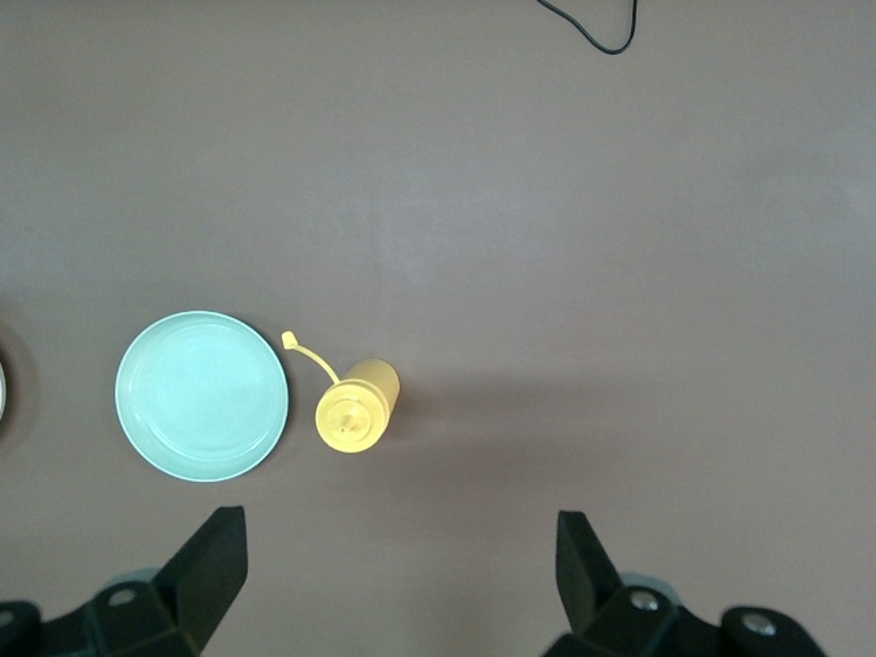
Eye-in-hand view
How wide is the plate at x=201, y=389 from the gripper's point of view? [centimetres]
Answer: about 19.7 cm
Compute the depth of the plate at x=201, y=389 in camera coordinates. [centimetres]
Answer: about 61.7 cm
